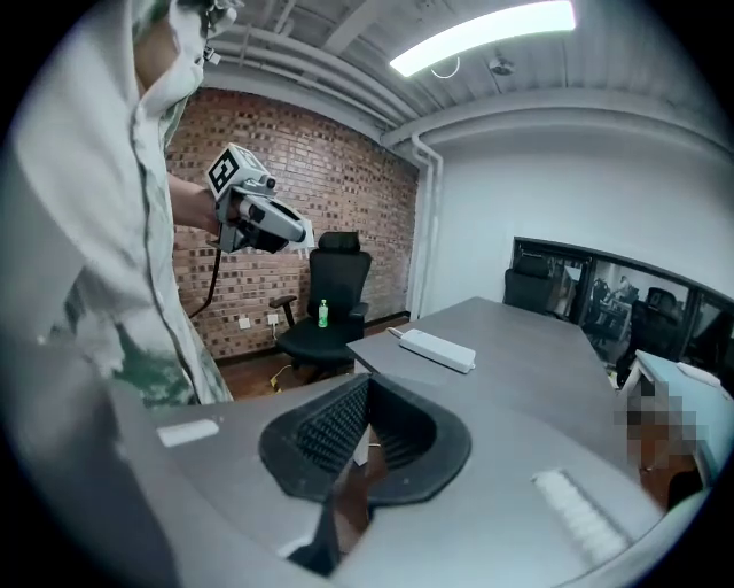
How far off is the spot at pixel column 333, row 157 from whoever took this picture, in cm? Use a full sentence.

The depth of the spot at pixel column 333, row 157 is 135.7 cm.

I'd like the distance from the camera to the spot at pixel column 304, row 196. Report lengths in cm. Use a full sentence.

The spot at pixel column 304, row 196 appears at a camera distance of 130.7 cm.

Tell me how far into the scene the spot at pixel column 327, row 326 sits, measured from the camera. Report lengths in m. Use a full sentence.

The spot at pixel column 327, row 326 has a depth from the camera of 1.203 m.

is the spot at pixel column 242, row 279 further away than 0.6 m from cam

Yep.

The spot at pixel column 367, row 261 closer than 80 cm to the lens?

Nope.

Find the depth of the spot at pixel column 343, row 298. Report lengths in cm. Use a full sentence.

In camera coordinates, the spot at pixel column 343, row 298 has a depth of 123.2 cm.

